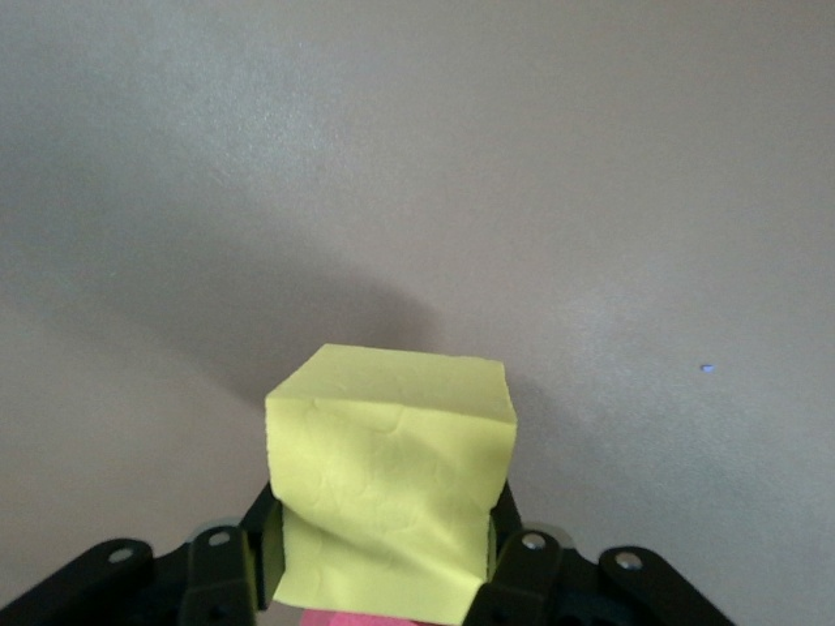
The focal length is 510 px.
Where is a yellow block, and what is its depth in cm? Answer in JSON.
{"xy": [389, 442], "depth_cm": 12.7}
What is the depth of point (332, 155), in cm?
22.4
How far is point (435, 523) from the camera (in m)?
0.129
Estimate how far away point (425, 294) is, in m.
0.232
